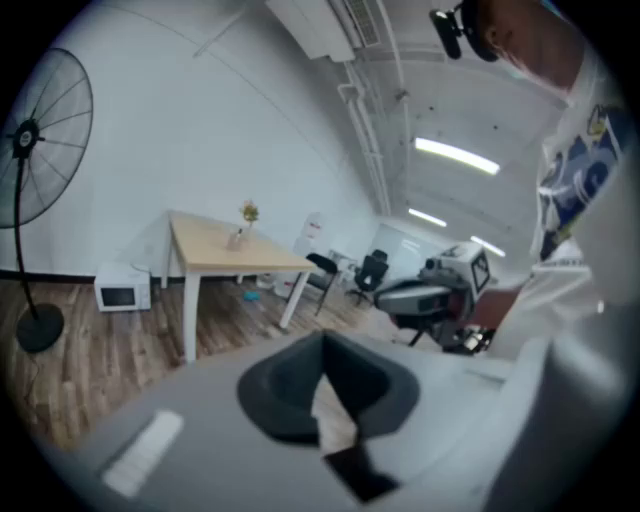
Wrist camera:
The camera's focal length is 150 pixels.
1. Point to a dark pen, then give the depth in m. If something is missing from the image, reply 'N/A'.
N/A
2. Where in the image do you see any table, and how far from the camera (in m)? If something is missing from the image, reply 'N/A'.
(x=225, y=255), 0.69 m
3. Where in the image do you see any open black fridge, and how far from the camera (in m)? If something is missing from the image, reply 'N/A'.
N/A
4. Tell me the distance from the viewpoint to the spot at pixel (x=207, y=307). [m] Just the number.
1.19
